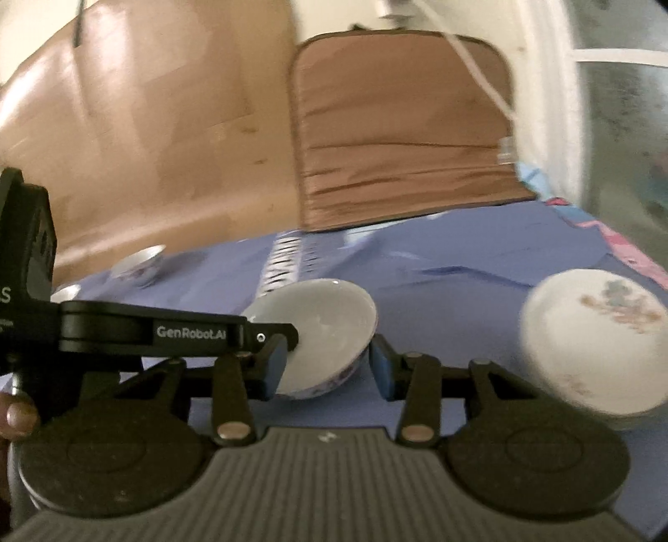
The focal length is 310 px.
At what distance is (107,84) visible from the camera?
0.376 metres

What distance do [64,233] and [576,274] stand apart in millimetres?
828

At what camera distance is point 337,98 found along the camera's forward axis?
40.8cm

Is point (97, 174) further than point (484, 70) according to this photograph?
Yes

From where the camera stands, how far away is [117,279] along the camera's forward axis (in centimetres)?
41.8

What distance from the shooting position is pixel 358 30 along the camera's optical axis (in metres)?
0.368

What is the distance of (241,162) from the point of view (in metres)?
0.469

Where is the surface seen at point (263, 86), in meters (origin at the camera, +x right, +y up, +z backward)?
(-0.094, 0.273, -0.410)

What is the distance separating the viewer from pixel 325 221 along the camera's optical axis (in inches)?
17.32

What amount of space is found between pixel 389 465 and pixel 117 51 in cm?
63.2

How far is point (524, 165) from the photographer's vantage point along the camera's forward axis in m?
0.452

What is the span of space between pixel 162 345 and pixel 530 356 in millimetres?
163

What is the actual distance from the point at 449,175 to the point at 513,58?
0.883ft

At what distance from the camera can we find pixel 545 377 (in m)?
0.111

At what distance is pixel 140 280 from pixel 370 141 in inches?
15.18

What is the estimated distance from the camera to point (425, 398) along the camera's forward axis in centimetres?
6.8

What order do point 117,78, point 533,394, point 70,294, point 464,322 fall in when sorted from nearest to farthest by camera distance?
1. point 533,394
2. point 464,322
3. point 70,294
4. point 117,78

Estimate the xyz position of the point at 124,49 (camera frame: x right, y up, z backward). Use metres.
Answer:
(-0.347, 0.374, -0.348)

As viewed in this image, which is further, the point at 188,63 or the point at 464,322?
the point at 188,63

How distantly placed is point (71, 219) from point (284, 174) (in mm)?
481

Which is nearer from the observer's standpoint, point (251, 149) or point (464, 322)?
point (464, 322)

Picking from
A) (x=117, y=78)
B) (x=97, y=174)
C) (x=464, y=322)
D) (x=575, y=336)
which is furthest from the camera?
(x=97, y=174)

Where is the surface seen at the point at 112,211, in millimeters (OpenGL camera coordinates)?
(-414, 104, -492)
